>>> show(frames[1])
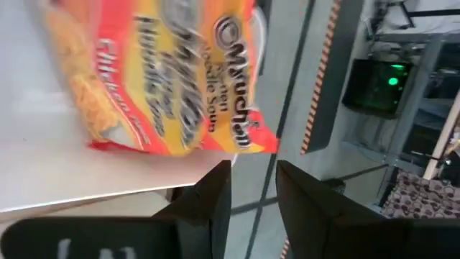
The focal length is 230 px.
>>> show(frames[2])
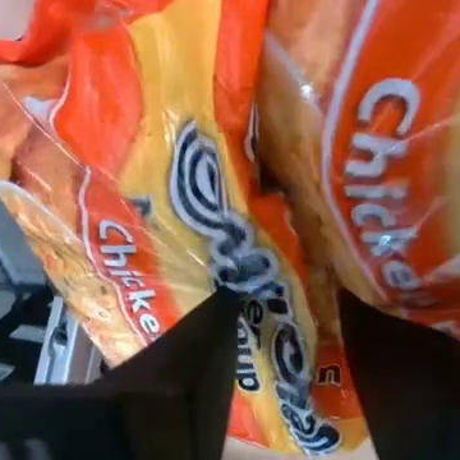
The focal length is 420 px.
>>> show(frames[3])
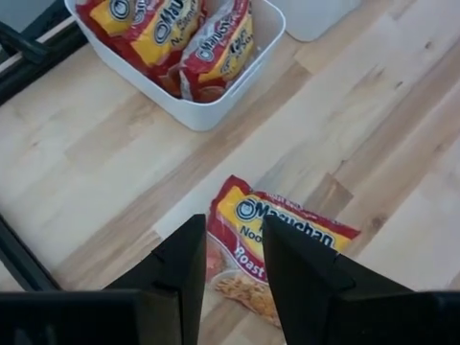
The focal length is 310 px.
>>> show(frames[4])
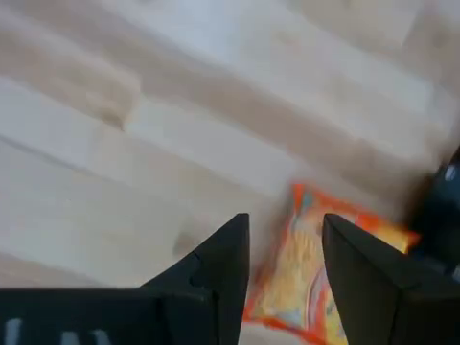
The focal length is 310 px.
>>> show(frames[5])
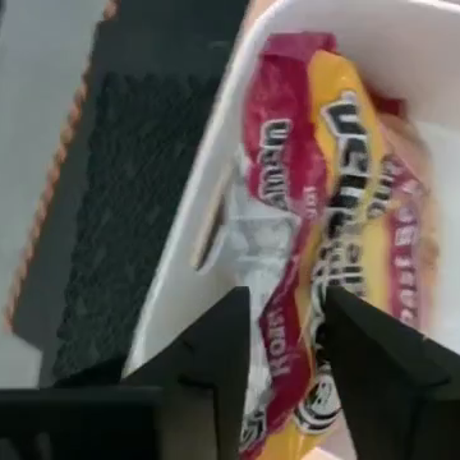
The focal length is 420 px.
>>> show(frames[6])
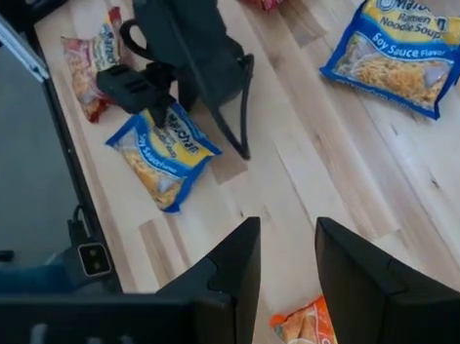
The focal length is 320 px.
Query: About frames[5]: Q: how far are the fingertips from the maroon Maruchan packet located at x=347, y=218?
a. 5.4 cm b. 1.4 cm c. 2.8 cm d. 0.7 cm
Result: c
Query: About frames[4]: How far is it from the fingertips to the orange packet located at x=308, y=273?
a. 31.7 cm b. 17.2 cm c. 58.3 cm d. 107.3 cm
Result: b
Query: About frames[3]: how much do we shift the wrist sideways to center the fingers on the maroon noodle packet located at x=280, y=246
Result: Right 1.0 cm
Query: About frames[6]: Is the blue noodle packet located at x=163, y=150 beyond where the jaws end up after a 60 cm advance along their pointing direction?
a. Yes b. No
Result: b
